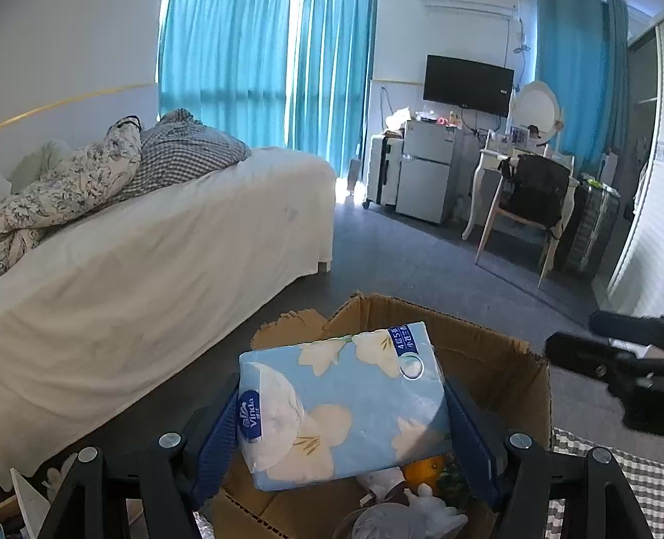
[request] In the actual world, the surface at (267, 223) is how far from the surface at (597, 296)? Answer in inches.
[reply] Approximately 84.4 inches.
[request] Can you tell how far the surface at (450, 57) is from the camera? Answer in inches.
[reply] Approximately 78.1 inches.
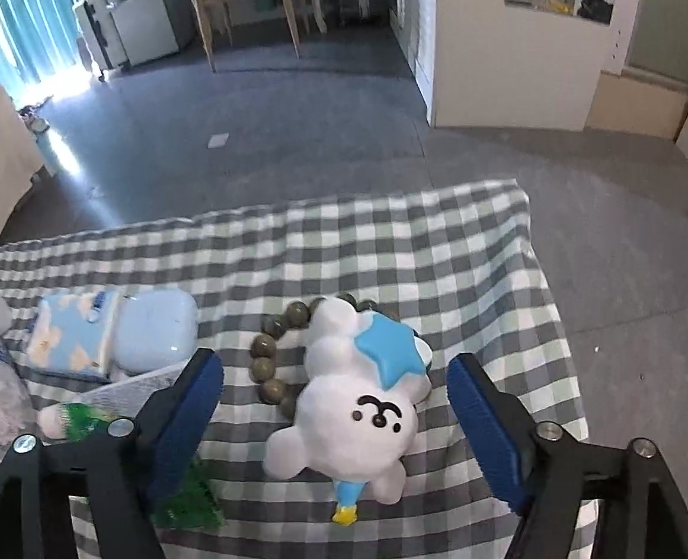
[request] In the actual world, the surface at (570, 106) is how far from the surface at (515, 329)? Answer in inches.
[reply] Approximately 50.2 inches.
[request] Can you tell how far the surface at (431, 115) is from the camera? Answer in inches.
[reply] Approximately 42.5 inches.
